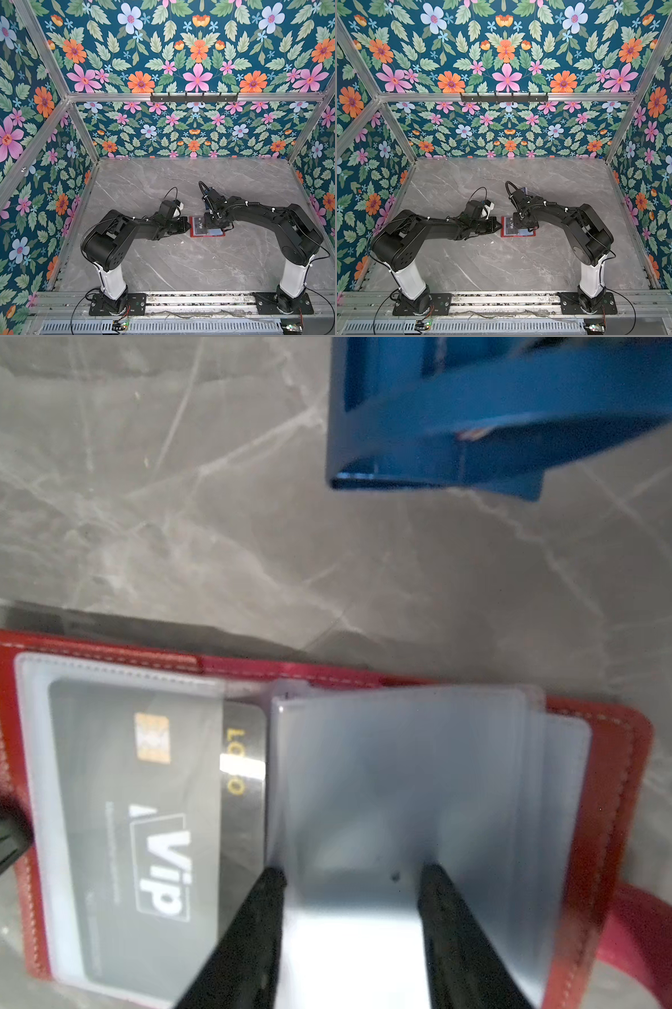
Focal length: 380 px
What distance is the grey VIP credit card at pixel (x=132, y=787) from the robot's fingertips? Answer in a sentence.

The grey VIP credit card at pixel (x=132, y=787) is located 59 mm from the end effector's fingertips.

